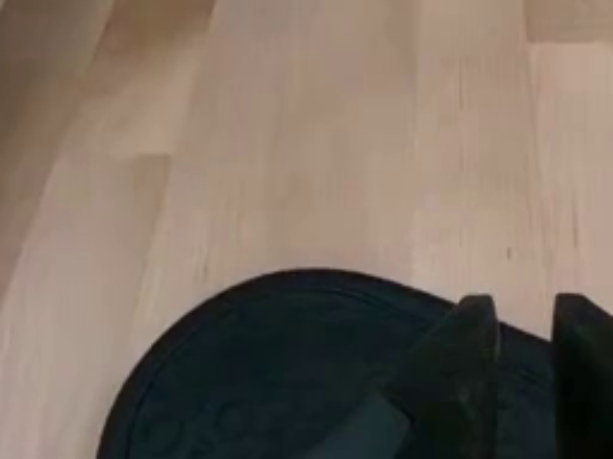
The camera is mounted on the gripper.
lens-to-pixel column 203, row 400 distance (m): 0.243
farther one between pixel column 186, row 186 and pixel column 42, row 75: pixel column 42, row 75
pixel column 328, row 275/pixel column 575, row 440 closer to camera: pixel column 575, row 440
pixel column 27, row 18 depth estimate (m): 0.376
pixel column 585, row 140 depth from viewpoint (m): 0.286
straight-line distance pixel column 186, row 186 to pixel column 585, row 140 (m): 0.153
